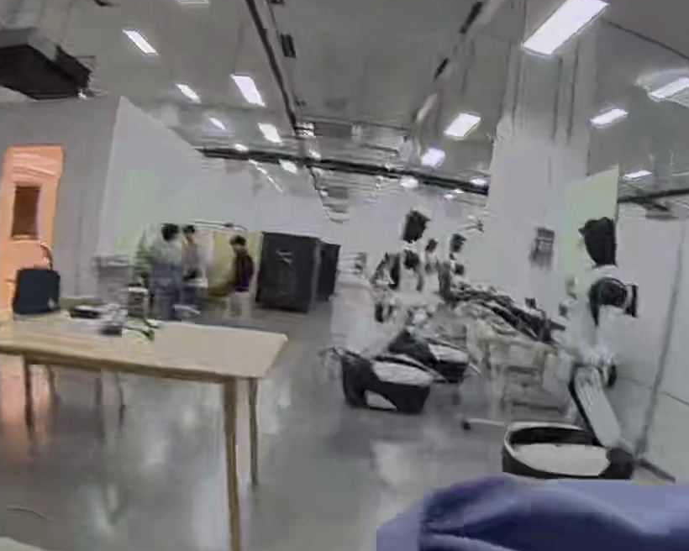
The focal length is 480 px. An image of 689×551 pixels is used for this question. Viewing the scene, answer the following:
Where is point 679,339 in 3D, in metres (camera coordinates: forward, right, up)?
(2.646, 2.227, -0.360)

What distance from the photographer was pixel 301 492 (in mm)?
2173

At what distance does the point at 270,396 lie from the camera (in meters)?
3.710

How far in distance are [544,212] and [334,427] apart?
389.9 centimetres

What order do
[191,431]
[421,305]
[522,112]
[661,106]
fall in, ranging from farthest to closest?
[661,106] → [522,112] → [421,305] → [191,431]

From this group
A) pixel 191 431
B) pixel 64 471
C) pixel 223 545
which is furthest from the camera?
pixel 191 431

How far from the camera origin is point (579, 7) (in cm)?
312.5

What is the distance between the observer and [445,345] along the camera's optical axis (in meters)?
4.790

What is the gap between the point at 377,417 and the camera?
11.210ft

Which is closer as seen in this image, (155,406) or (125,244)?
(155,406)

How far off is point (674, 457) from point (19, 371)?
4.933 metres

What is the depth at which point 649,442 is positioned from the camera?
271.7 centimetres

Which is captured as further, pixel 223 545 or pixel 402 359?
pixel 402 359

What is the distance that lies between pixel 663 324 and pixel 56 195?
732.6 cm

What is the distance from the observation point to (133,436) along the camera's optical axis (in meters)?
2.550

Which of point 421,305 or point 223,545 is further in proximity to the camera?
point 421,305

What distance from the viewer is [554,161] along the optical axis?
551.2cm

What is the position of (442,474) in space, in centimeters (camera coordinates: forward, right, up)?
(251.4, 55.0, -112.8)

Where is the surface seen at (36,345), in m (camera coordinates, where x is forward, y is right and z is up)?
(1.476, -1.101, -0.205)

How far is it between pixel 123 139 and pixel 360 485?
19.658 feet

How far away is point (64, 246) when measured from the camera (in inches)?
241.19

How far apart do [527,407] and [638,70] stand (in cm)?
580.3

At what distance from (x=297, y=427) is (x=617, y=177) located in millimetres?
2891
